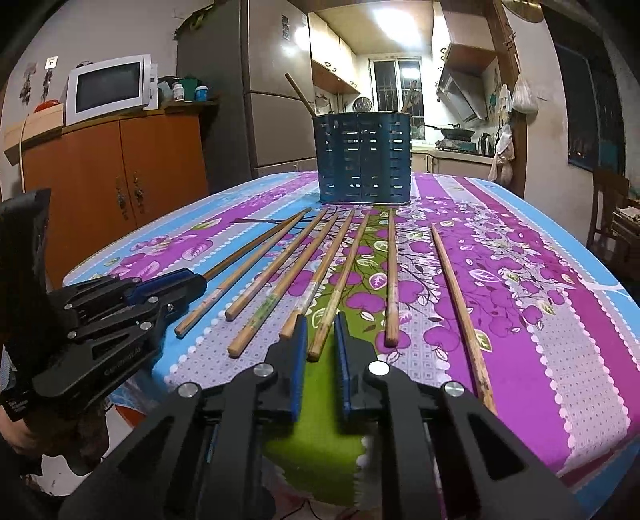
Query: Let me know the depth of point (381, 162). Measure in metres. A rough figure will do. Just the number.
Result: 0.32
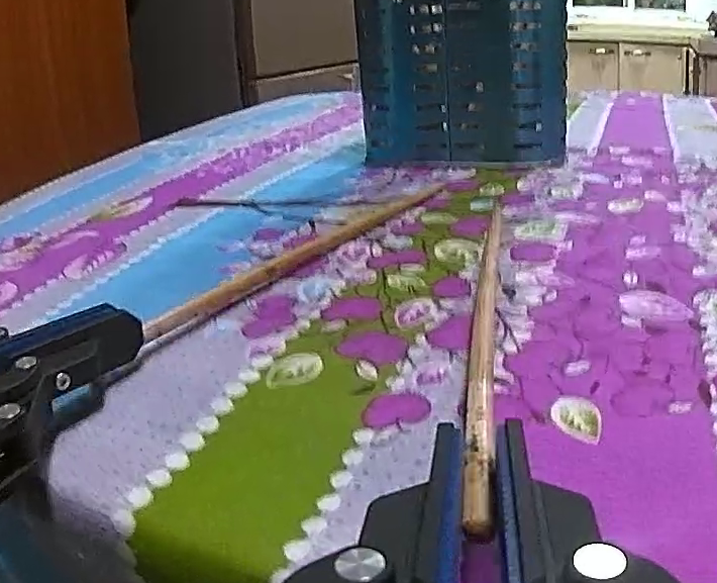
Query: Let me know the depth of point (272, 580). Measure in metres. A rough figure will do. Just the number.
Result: 0.12
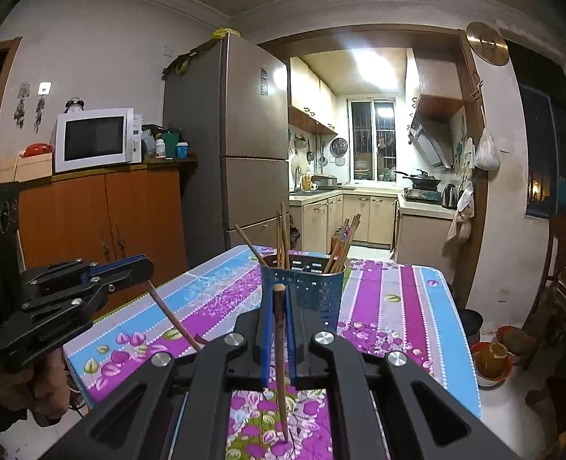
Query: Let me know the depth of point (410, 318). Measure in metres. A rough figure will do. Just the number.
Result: 0.43
